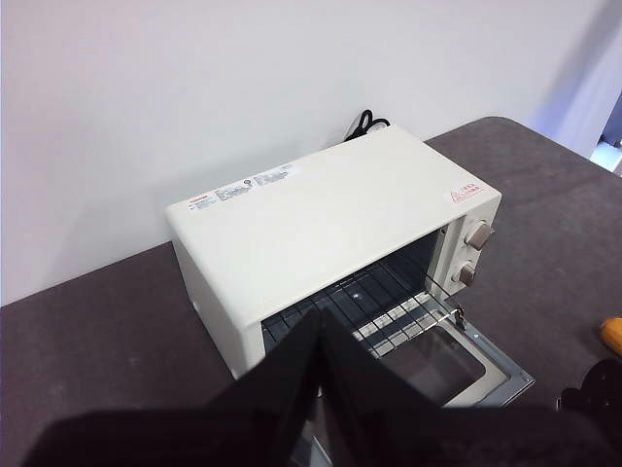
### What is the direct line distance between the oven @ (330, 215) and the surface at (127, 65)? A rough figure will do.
around 338 mm

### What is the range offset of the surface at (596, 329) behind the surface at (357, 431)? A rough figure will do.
around 570 mm

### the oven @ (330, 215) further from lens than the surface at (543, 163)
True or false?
false

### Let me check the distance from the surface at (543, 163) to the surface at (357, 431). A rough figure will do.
around 1009 mm

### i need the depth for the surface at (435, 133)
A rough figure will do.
around 1030 mm

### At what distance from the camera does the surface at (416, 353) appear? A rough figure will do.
around 611 mm

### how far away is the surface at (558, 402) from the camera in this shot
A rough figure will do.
around 556 mm

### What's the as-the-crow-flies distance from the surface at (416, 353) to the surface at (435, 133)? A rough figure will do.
around 595 mm

